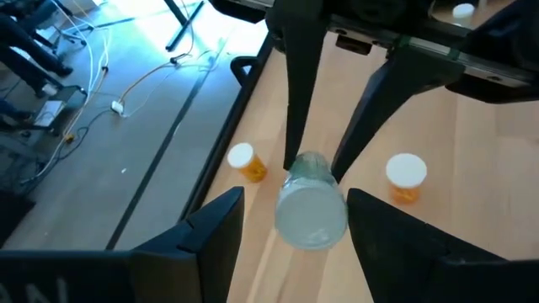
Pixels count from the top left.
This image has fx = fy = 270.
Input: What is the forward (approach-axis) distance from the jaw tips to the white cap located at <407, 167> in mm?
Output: 209 mm
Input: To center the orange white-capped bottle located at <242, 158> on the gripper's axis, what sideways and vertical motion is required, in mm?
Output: Left: 59 mm; down: 100 mm
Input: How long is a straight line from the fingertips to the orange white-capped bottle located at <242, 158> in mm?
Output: 331 mm
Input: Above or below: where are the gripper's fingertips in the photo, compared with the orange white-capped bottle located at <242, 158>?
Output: Below
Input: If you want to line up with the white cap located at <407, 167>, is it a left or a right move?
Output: Right
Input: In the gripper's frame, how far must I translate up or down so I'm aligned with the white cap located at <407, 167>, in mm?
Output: Down: 72 mm
